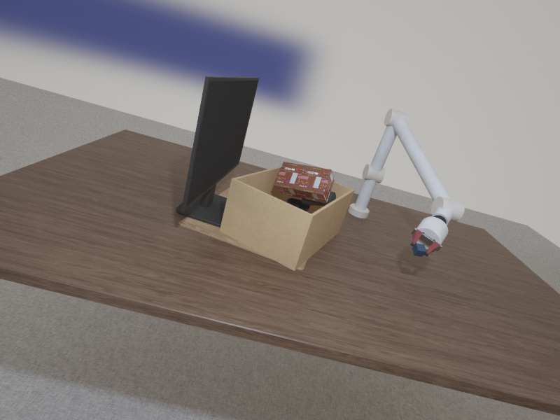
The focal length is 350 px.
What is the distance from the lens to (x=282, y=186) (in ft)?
3.792

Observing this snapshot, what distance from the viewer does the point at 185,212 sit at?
108.5 centimetres

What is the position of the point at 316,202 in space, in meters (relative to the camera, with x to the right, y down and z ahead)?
(0.124, -0.025, 1.189)

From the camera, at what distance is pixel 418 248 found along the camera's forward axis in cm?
96.0

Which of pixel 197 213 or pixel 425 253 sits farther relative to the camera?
pixel 197 213

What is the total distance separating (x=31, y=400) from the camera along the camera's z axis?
1306 mm

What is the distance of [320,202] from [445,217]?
1.252 ft

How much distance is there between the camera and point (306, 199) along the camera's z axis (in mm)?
1197

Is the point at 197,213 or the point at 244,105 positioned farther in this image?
the point at 244,105

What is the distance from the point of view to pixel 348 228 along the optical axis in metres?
1.353

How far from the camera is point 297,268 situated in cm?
98.1

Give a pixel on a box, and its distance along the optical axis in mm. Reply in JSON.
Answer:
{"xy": [305, 182], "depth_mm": 1136}

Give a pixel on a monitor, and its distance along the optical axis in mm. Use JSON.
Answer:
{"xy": [217, 144], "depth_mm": 1002}

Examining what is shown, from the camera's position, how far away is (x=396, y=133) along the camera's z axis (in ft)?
4.328

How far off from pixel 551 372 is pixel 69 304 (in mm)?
1938

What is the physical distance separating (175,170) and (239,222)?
1.770ft

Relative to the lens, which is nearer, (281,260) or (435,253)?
(281,260)

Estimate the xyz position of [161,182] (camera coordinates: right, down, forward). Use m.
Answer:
(-0.427, -0.099, 1.270)

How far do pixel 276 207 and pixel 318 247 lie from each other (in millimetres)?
243
